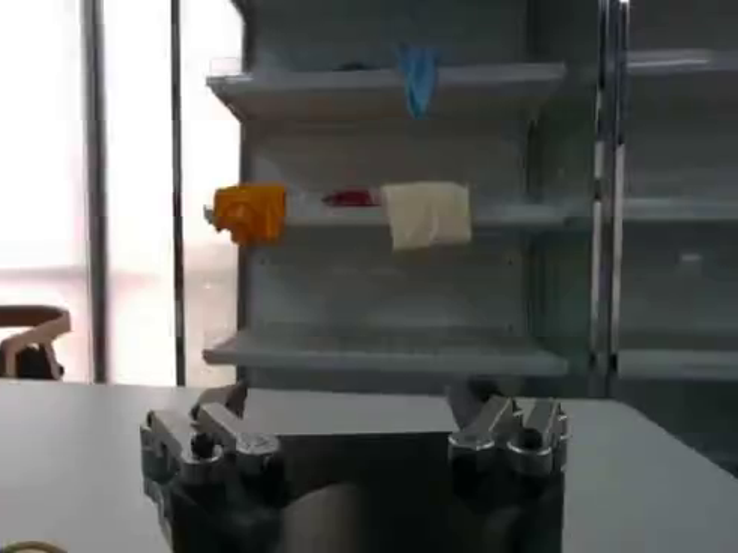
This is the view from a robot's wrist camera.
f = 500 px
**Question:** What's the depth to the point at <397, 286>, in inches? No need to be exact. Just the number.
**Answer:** 62

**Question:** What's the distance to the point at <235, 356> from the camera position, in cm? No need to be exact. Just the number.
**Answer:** 124

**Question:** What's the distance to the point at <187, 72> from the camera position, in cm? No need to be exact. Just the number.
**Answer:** 182

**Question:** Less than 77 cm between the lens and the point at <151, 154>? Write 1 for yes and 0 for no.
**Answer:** 0

